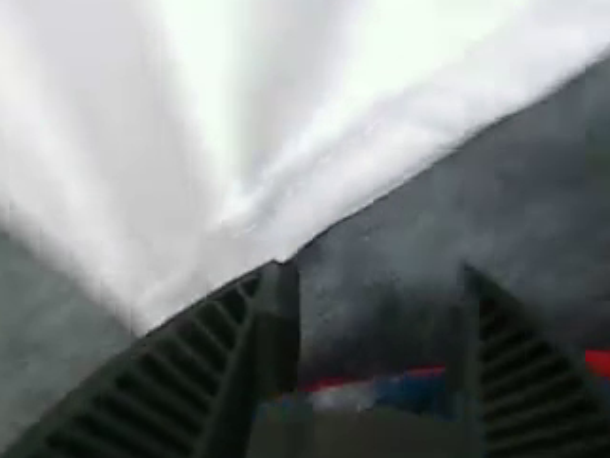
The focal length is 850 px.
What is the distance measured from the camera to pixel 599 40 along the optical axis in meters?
0.16

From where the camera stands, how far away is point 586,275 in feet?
0.60

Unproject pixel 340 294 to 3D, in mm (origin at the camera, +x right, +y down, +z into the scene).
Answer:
(8, 15, 194)

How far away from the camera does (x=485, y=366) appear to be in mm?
106

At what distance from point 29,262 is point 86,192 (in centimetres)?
2.8

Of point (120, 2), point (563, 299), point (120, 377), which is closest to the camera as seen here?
point (120, 377)

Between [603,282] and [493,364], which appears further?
[603,282]

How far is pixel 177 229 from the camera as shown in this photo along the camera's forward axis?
177mm

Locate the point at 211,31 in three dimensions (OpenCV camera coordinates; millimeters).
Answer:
(-18, -38, 164)

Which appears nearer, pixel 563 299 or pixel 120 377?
pixel 120 377

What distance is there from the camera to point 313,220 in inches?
6.98

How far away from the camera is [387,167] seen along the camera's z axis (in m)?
0.17

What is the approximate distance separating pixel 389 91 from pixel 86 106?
0.203 ft

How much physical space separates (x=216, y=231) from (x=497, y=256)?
6.0 centimetres

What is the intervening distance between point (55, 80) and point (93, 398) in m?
0.09

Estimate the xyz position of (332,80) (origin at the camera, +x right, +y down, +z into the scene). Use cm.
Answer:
(0.5, -2.9, 16.6)

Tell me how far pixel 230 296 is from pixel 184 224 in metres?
0.06

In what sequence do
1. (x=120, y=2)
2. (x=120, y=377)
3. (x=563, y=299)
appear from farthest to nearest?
(x=563, y=299), (x=120, y=2), (x=120, y=377)

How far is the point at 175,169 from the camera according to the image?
0.562 ft

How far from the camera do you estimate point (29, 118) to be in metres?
0.18

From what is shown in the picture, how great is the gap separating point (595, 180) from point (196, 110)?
8.2 centimetres

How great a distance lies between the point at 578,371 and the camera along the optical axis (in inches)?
4.07
